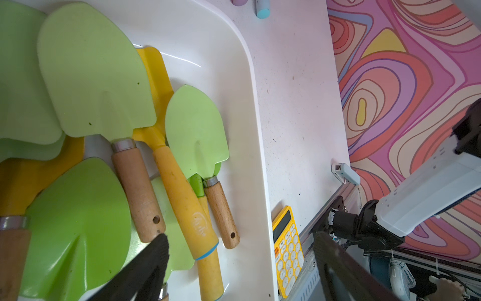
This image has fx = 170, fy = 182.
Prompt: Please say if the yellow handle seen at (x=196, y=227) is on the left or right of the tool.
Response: left

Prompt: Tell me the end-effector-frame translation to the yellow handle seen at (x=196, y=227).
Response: left by 38 mm; down by 32 mm; forward by 37 mm

